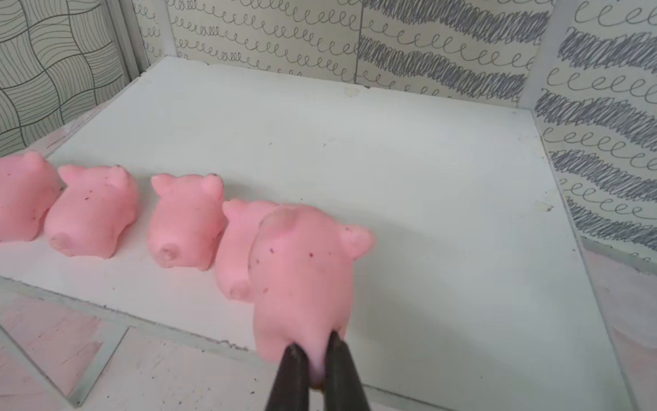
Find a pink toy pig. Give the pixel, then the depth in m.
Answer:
(302, 275), 0.096 m

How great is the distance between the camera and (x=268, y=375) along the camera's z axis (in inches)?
12.01

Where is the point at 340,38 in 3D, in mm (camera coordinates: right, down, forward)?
(13, -182, 413)

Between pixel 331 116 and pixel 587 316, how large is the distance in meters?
0.164

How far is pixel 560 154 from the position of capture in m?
0.386

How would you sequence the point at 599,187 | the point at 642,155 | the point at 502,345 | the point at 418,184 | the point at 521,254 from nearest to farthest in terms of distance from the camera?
the point at 502,345 < the point at 521,254 < the point at 418,184 < the point at 642,155 < the point at 599,187

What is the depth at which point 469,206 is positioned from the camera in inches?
7.92

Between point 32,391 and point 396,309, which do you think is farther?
point 32,391

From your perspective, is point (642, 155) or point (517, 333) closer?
point (517, 333)

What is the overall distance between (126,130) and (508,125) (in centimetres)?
25.1

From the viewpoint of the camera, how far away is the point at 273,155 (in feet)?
0.721

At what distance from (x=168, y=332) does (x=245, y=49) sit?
41.5cm

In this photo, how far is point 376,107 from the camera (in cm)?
25.8

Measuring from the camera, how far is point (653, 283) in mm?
380

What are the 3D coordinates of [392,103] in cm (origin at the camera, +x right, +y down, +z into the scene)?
(4.5, -6.9, 26.2)

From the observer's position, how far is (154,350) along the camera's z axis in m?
0.311

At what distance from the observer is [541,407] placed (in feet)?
0.464

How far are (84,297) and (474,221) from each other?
180mm
